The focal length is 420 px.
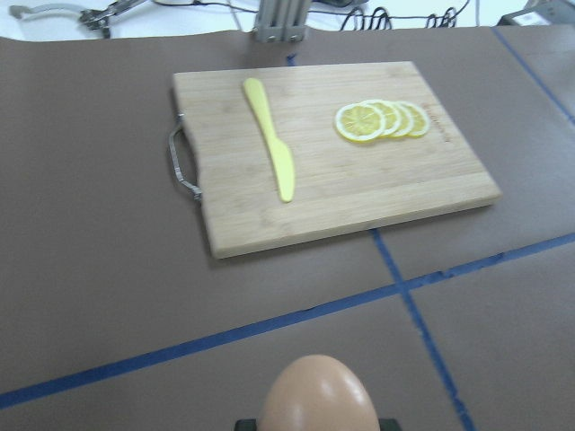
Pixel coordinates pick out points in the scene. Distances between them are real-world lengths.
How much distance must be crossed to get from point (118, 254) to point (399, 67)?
18.14 inches

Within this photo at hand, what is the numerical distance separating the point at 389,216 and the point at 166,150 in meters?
0.247

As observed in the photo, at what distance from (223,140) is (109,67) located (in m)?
0.186

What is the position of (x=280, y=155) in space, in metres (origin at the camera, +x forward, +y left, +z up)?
(0.445, 0.008, 0.066)

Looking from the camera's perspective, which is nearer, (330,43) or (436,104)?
(436,104)

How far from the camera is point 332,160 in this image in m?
0.461

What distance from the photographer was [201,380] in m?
0.322

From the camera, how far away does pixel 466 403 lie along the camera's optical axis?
0.363 metres

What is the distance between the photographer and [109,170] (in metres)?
0.415

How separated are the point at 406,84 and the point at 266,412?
526mm

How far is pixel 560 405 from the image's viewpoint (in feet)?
1.255

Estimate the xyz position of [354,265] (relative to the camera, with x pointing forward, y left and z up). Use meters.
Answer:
(0.420, -0.067, -0.048)

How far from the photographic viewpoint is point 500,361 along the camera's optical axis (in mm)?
395

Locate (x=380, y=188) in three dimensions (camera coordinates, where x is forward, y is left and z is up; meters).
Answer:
(0.460, -0.102, 0.033)

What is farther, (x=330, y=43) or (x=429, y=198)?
(x=330, y=43)

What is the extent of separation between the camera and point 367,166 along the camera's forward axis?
1.543ft

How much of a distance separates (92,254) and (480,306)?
37.6 centimetres

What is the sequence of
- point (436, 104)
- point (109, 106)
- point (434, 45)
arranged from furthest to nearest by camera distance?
point (434, 45) → point (436, 104) → point (109, 106)

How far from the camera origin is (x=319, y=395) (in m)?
0.145

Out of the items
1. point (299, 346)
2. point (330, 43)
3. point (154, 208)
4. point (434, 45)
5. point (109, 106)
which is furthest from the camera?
point (434, 45)

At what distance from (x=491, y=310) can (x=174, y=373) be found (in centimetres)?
31.6

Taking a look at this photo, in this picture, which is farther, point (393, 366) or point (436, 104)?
point (436, 104)

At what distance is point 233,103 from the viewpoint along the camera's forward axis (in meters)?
0.476
